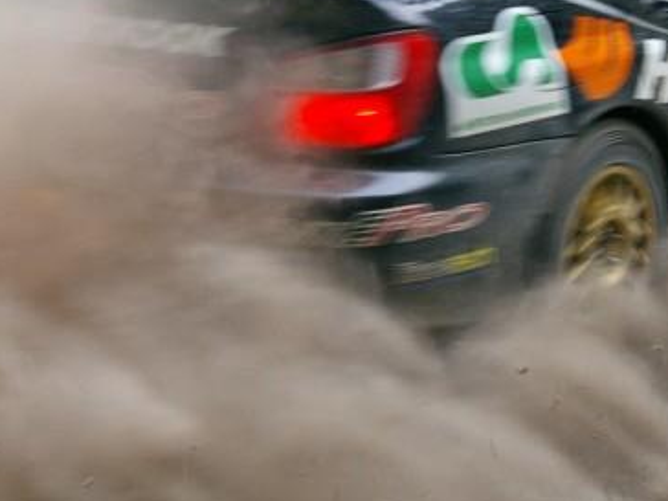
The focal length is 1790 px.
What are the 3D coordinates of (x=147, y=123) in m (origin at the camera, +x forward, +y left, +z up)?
(4.42, 0.46, 0.31)

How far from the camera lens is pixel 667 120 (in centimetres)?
535

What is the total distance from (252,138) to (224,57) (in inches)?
8.4

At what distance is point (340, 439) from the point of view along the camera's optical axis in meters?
4.20

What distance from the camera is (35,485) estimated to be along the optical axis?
12.9 feet

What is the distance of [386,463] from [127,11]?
134 centimetres

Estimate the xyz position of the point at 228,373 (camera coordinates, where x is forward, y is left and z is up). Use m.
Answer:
(4.25, 0.25, -0.29)

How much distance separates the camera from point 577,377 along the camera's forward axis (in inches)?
184

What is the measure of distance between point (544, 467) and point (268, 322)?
0.74 meters

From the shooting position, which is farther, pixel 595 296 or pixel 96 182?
pixel 595 296

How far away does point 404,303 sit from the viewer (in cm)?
457

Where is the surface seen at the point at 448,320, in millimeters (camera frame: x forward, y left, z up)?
(4693, -300, -182)

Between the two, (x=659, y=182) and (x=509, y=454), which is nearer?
(x=509, y=454)

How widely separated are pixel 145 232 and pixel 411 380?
0.77m

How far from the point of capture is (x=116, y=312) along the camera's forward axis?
4202 mm

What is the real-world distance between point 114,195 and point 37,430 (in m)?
0.64

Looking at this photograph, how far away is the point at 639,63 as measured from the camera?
17.0 ft

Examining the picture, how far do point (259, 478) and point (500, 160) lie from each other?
3.84 ft

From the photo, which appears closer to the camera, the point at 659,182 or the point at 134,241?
the point at 134,241

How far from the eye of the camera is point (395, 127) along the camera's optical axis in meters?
4.52

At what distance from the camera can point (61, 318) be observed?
13.7 feet
